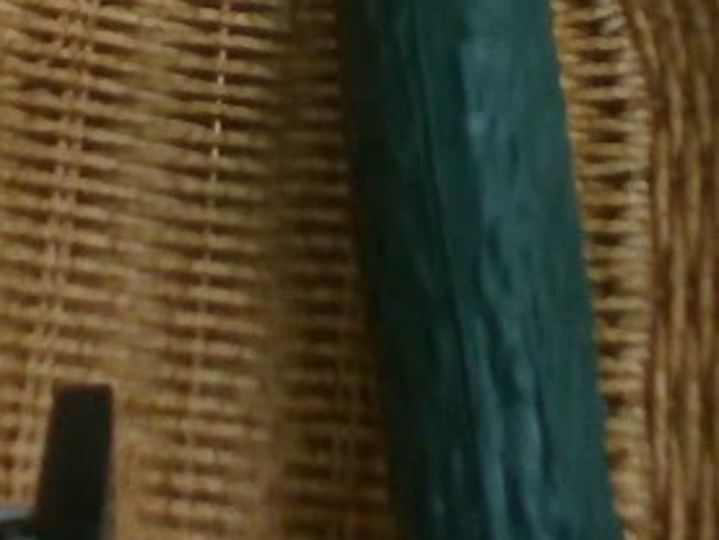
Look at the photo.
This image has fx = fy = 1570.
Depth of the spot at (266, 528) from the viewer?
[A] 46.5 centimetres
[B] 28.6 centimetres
[B]
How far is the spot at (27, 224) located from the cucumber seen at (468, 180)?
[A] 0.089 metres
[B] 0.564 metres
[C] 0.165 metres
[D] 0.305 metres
[A]
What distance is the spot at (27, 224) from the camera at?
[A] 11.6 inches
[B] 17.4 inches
[A]
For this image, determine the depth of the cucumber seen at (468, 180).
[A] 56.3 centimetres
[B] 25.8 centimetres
[B]
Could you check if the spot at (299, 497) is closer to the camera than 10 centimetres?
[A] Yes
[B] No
[B]
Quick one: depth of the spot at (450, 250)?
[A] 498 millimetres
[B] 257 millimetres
[B]
